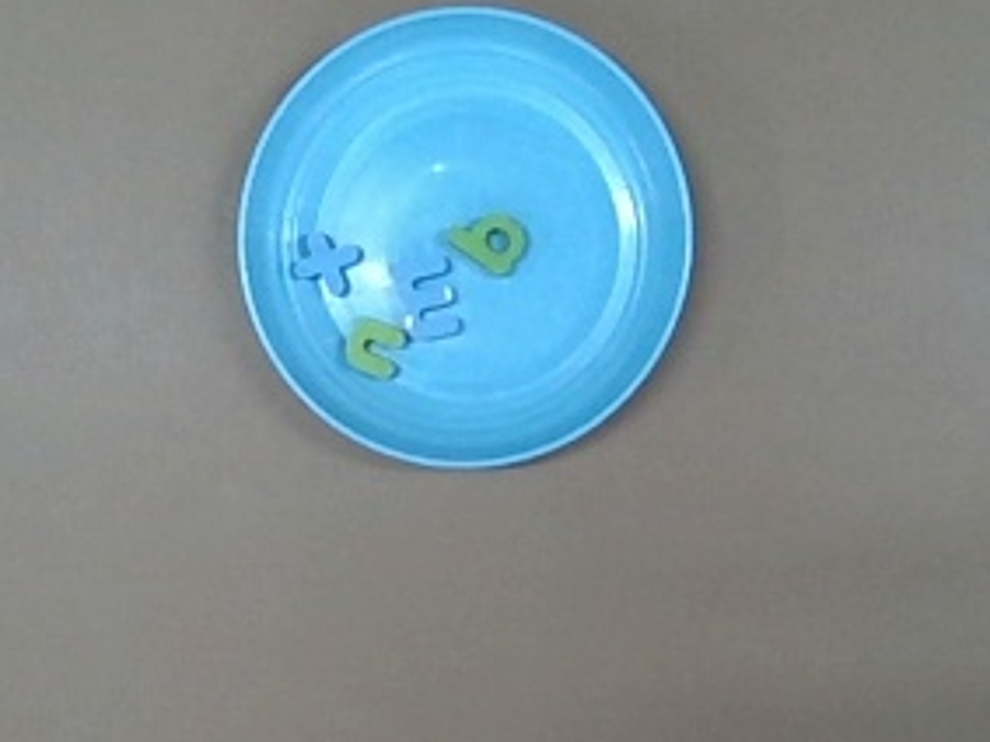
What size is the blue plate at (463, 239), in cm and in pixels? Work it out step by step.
Physical span ≈ 20.0 cm
Opposite edges: (465, 8), (465, 467)
Span in pixels = 467 − 8 = 459 px
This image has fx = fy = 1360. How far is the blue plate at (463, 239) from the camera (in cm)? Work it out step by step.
Depth = focal length × physical span / span in pixels = 1360 × 20.0 / 459 = 59.3 cm
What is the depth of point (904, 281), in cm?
61.6
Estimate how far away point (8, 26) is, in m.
0.61
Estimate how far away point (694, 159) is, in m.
0.61
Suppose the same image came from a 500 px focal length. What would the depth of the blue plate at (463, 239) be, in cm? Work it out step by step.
Depth = focal length × physical span / span in pixels = 500 × 20.0 / 459 = 21.8 cm
